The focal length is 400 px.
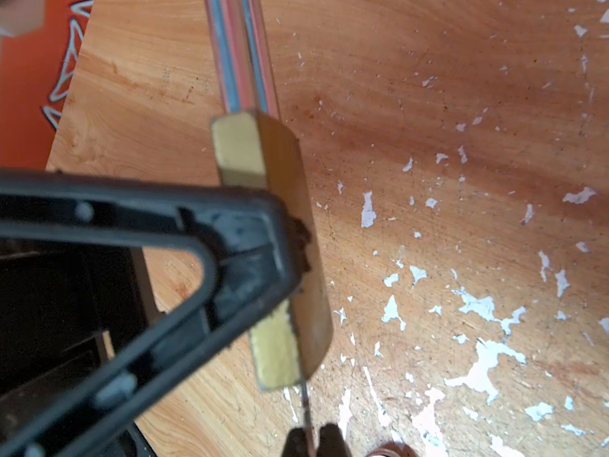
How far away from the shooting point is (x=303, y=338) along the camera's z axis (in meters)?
0.069

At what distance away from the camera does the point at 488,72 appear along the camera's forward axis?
7.69 inches

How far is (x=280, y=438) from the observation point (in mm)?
248

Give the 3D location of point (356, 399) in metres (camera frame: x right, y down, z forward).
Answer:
(0.029, 0.088, 0.220)

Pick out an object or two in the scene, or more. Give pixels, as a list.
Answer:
- key [306, 404]

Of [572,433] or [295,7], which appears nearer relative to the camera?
[572,433]

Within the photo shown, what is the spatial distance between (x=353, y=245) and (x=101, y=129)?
14.07 inches

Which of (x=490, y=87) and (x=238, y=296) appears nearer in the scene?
(x=238, y=296)

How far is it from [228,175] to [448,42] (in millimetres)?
190

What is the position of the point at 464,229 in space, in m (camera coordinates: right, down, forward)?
(0.079, 0.000, 0.194)

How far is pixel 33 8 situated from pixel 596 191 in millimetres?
210

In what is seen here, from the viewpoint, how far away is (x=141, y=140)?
1.295 feet

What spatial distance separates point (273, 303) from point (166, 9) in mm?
419

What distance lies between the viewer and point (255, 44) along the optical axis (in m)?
0.074

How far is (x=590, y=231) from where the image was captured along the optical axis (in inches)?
6.41

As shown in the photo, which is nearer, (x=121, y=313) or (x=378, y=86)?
(x=121, y=313)

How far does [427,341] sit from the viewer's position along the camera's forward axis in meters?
0.199

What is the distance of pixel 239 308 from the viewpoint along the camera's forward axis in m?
0.063
